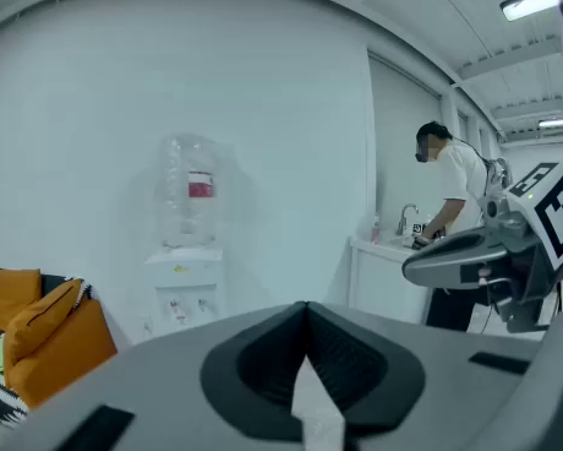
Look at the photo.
From where this photo was taken, how far away is the spot at (277,147)?
approximately 39.3 in
From where this photo was taken, how far away is the spot at (165,227)?
approximately 26.1 in
From where this photo was taken, how far away is the spot at (283,249)?
approximately 42.4 in
From where this photo was taken, how far away is the spot at (439,74)?
approximately 59.4 in
From where this photo was taken, how far away is the spot at (378,257)?
approximately 39.3 in
